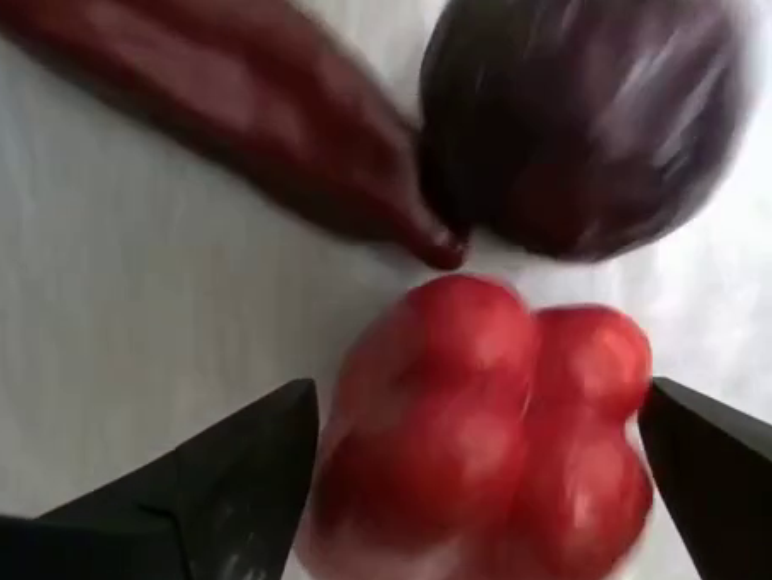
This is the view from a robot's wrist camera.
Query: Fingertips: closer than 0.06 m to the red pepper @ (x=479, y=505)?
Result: Yes
